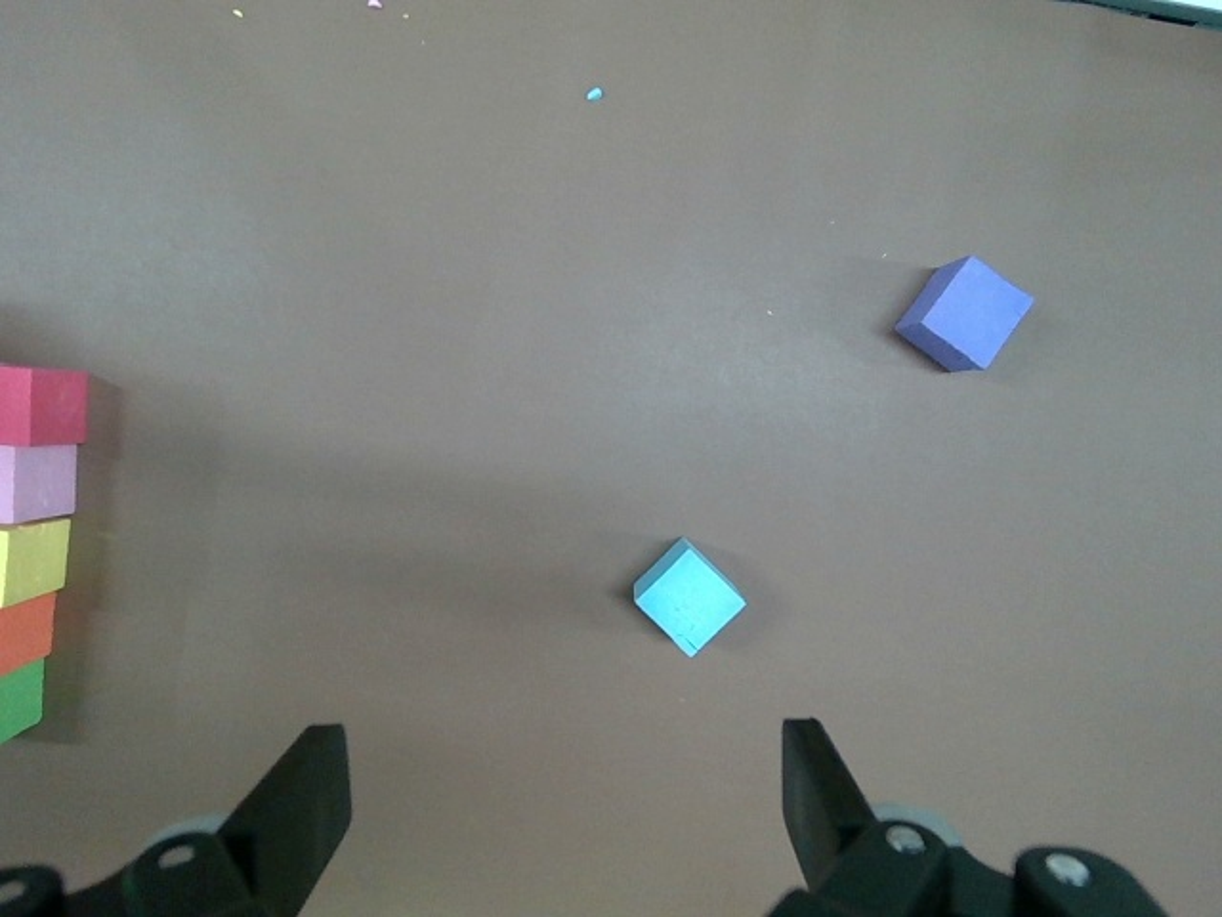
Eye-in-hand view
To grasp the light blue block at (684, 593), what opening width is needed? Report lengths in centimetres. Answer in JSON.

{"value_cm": 7.1}

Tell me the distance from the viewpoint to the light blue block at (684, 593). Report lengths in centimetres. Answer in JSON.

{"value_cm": 55.8}

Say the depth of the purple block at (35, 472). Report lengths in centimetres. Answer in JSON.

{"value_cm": 56.8}

